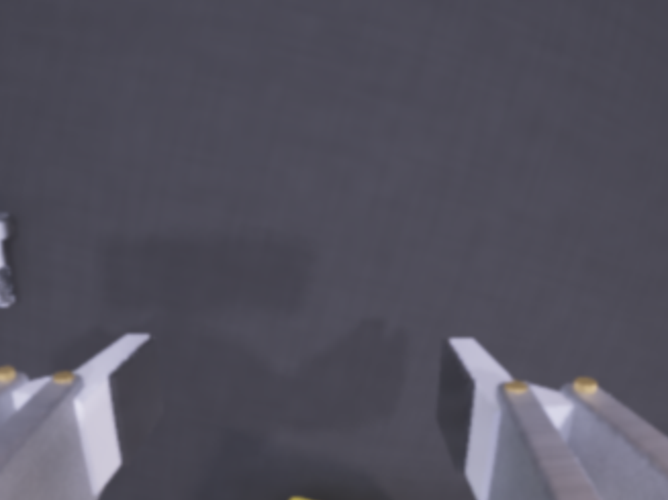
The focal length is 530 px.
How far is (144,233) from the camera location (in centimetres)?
19.2

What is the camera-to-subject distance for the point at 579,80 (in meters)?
0.187

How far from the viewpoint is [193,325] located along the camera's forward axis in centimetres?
20.5

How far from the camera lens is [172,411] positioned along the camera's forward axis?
8.49 inches

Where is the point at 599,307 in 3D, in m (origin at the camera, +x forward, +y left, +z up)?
(0.218, -0.121, -0.025)

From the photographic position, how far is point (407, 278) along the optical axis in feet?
0.676

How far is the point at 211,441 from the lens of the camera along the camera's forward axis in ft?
0.728

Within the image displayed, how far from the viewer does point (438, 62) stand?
0.182 m

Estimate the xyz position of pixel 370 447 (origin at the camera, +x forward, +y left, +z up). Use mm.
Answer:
(229, -17, -90)

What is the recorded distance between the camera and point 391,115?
0.187m

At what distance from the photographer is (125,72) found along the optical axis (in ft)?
0.571
